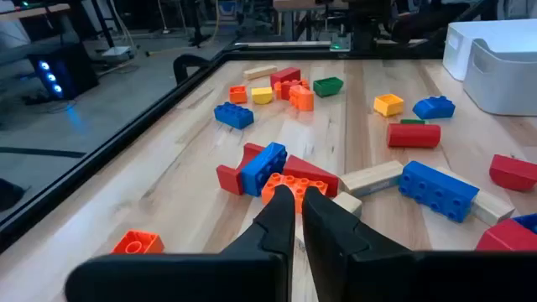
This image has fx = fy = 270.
Input: Work out how far the long blue block @ [439, 191] is from the camera's viewpoint. [meters] Tell me briefly.
Output: 0.259 m.
Input: Could you tell me the width of the long blue block @ [439, 191] (meters)? Tell me briefly.
Output: Roughly 0.036 m.
Input: Find which of the red cylinder @ [416, 135] and the red block @ [299, 168] lies farther from the camera. Answer in a sentence.
Output: The red cylinder lies farther out.
Input: Measure the width of the red cylinder @ [416, 135] from the image. [meters] Tell me briefly.
Output: 0.030 m, roughly.
